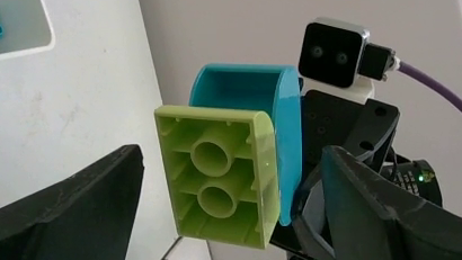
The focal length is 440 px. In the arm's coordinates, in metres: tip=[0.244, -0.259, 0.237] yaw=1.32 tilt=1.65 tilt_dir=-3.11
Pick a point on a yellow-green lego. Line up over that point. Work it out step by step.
Yellow-green lego: at (219, 151)
Where the gripper would land: (237, 154)
Gap right in the picture ~ -0.008 m
Gap up in the picture ~ -0.006 m
Picture right, in the arm's axes = (cos(yaw), sin(yaw)) = (cos(1.32), sin(1.32)) = (0.248, 0.969)
Picture up, in the arm's axes = (-sin(yaw), cos(yaw)) = (-0.969, 0.248)
Move = gap right * picture right + gap up * picture up = -0.008 * (0.248, 0.969) + (-0.006) * (-0.969, 0.248) = (0.004, -0.009) m
Goal = tip + move = (0.244, -0.259) + (0.004, -0.009) = (0.248, -0.268) m
Distance to move = sqrt(0.004**2 + (-0.009)**2) = 0.010 m
Lined up before the move (within 0.02 m)? 0.010 < 0.02, so yes
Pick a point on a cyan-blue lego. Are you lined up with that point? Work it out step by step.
Cyan-blue lego: at (260, 88)
Where the gripper would land: (237, 154)
Gap right in the picture ~ -0.009 m (measured in the arm's xy plane; from this camera angle, the point appears right of the landing spot)
Gap up in the picture ~ 0.023 m
Picture right, in the arm's axes = (cos(yaw), sin(yaw)) = (cos(1.32), sin(1.32)) = (0.248, 0.969)
Picture up, in the arm's axes = (-sin(yaw), cos(yaw)) = (-0.969, 0.248)
Move = gap right * picture right + gap up * picture up = -0.009 * (0.248, 0.969) + 0.023 * (-0.969, 0.248) = (-0.025, -0.003) m
Goal = tip + move = (0.244, -0.259) + (-0.025, -0.003) = (0.219, -0.262) m
Distance to move = sqrt((-0.025)**2 + (-0.003)**2) = 0.025 m
Lined up (within 0.02 m)? 0.025 >= 0.02, so no
